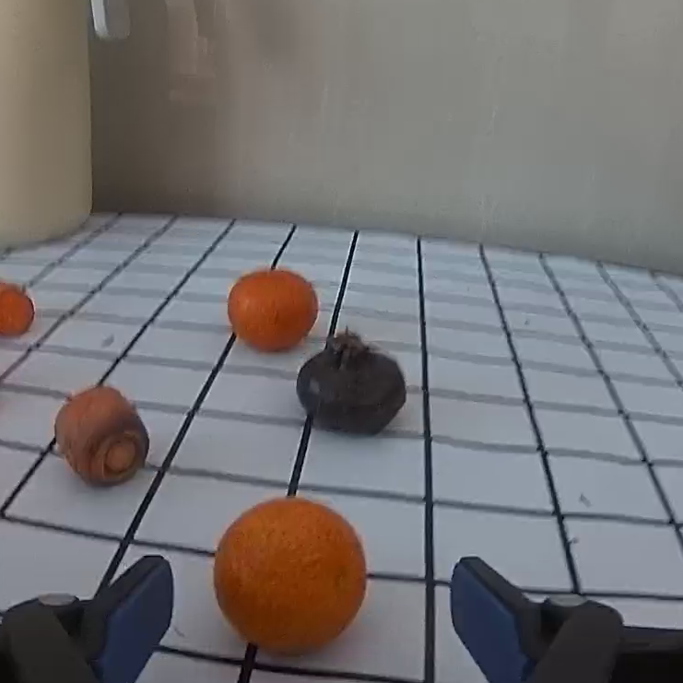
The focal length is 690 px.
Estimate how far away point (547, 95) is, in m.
0.484
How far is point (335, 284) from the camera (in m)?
0.424
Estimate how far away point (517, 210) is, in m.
0.534
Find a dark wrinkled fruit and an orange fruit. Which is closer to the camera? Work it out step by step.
Dark wrinkled fruit: at (353, 386), depth ~ 26.9 cm
Orange fruit: at (291, 561), depth ~ 16.6 cm
Compare the depths: 16.6 < 26.9
Closer to the camera: orange fruit
